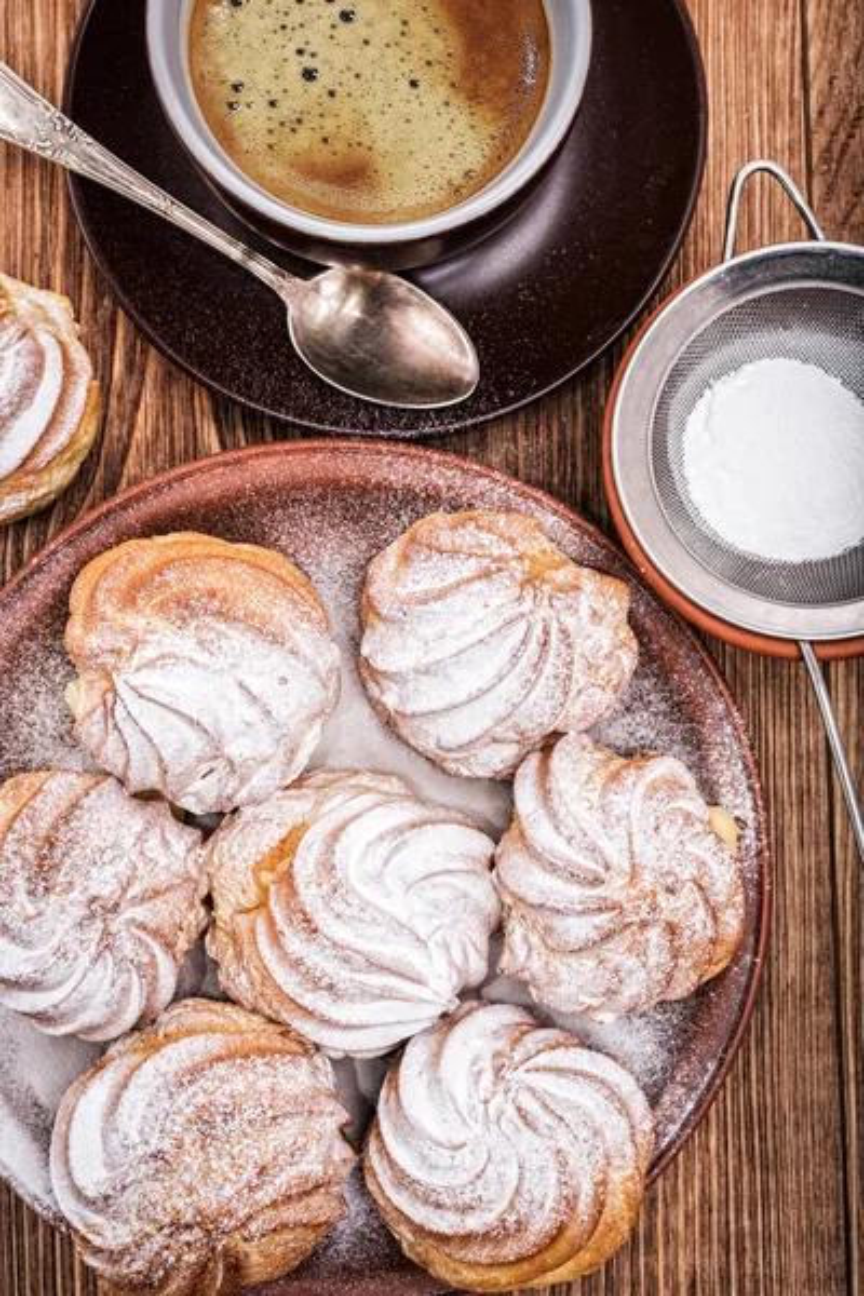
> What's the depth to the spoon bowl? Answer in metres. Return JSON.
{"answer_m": 0.485}
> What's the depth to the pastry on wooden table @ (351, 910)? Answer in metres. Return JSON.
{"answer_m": 0.460}
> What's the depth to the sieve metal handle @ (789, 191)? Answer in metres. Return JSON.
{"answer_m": 0.479}
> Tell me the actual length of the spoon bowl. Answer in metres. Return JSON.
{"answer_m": 0.048}
